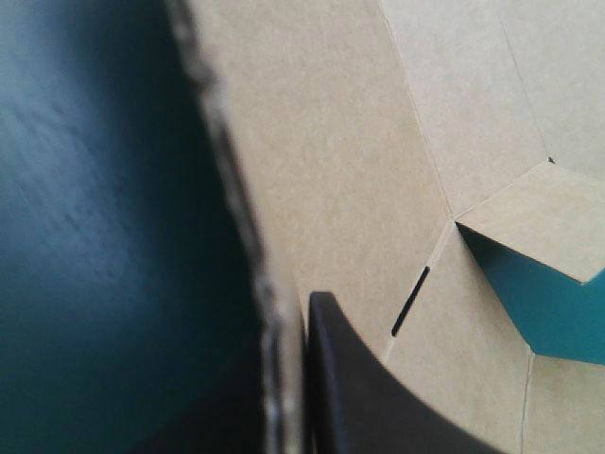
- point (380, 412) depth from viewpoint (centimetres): 6.7
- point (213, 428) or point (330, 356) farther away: point (330, 356)
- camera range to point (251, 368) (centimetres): 8.2
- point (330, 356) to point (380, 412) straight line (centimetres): 1.9
